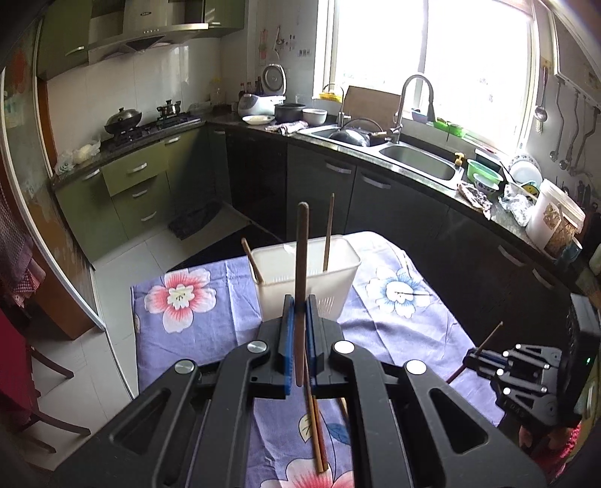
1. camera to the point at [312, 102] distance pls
About 1.37 m
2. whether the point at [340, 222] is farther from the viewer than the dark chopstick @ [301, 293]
Yes
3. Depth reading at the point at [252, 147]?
About 1.30 m
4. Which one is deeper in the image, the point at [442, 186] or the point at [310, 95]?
The point at [310, 95]
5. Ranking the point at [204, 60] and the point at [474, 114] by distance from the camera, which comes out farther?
The point at [204, 60]
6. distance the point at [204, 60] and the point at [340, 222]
About 2.09 m
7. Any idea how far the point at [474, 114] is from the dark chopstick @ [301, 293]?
About 1.48 m
